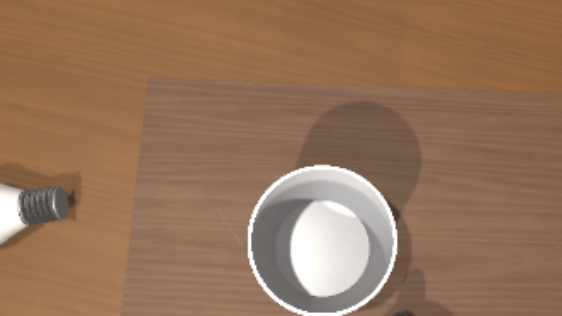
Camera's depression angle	78 deg
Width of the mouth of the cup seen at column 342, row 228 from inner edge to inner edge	80 mm
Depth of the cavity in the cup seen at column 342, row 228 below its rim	118 mm
